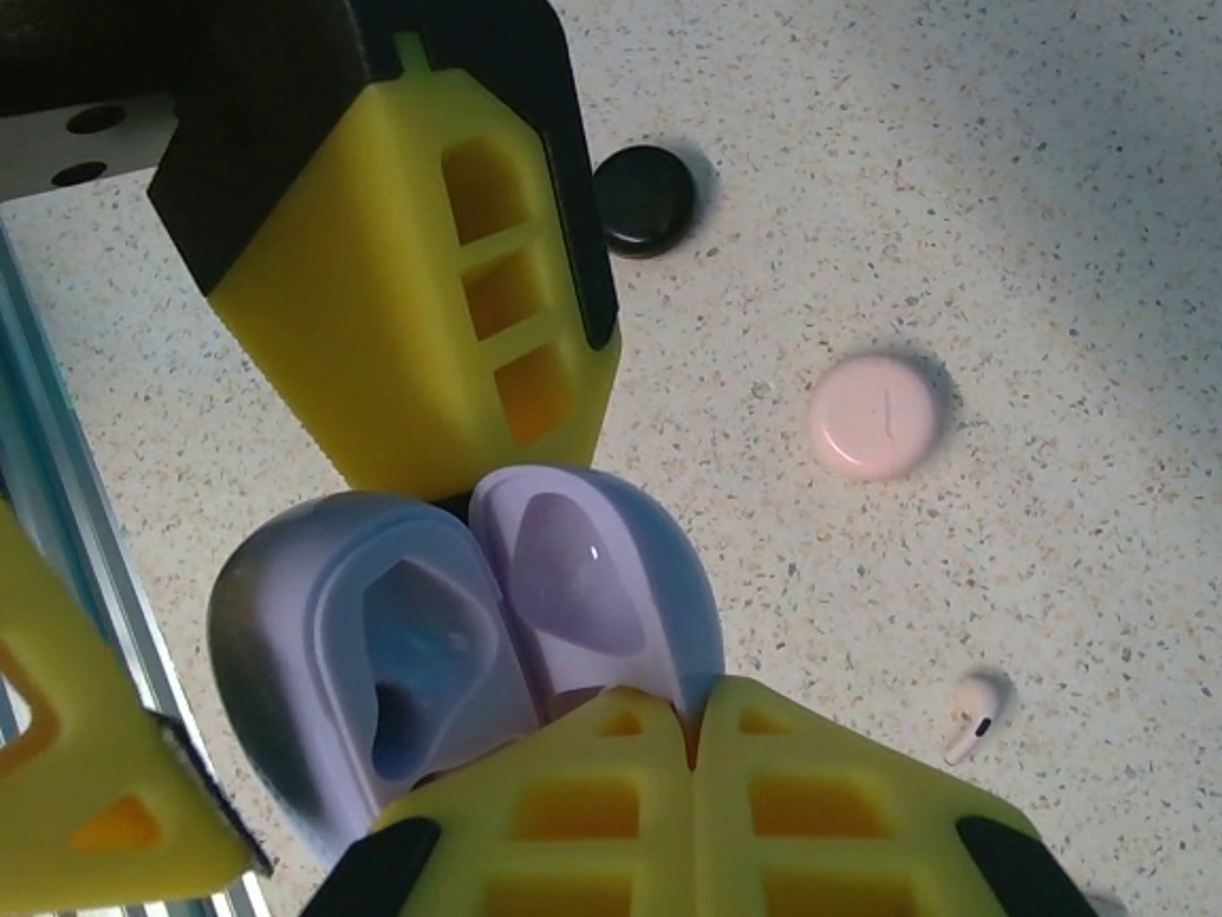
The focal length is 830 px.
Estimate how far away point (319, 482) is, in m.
0.366
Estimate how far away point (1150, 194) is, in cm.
32.9
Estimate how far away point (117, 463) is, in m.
0.385
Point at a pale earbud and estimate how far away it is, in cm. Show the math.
Position in the image: (979, 699)
Edges: (970, 751), (981, 675)
Span in the image = √((981 - 970)² + (751 - 675)²) = 77 px
True span ≈ 2.6 cm
Distance from the camera = focal length × true span / span in the image = 830 × 2.6 / 77 = 28.0 cm
